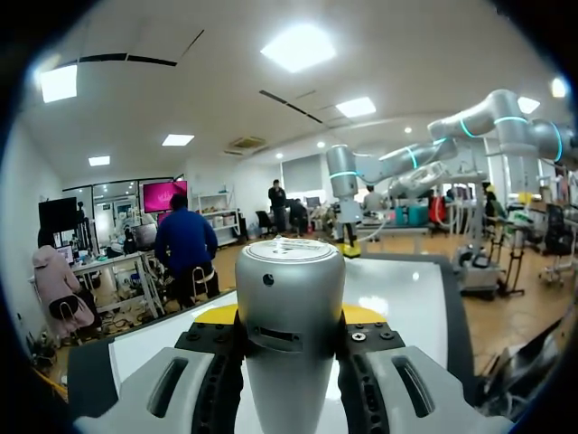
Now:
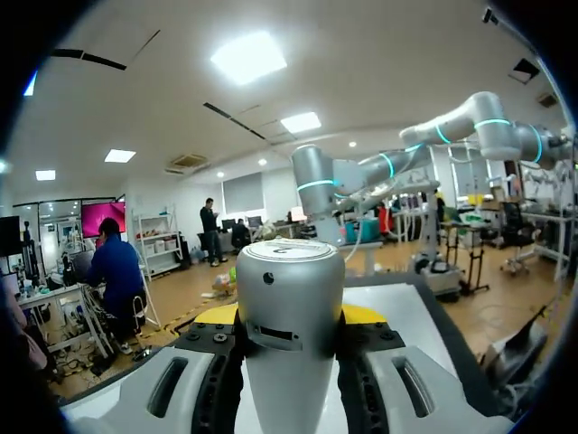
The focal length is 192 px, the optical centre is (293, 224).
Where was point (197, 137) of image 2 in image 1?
[255, 122]
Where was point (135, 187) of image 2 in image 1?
[194, 168]
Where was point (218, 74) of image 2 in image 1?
[270, 64]
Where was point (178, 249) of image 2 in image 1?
[236, 225]
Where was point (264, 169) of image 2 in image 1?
[322, 151]
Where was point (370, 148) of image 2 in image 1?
[423, 135]
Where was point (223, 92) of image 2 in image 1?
[277, 80]
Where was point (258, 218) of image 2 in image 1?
[317, 198]
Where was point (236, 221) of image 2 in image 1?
[294, 200]
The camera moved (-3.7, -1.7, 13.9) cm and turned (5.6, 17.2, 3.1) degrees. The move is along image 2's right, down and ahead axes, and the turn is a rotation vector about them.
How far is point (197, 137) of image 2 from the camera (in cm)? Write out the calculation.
Match in image 1: (255, 122)
Lens distortion: too large to triangulate
Estimated depth ≈ 285.9 cm
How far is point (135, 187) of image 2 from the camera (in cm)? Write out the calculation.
Match in image 1: (194, 168)
Lens distortion: too large to triangulate
Estimated depth ≈ 350.6 cm
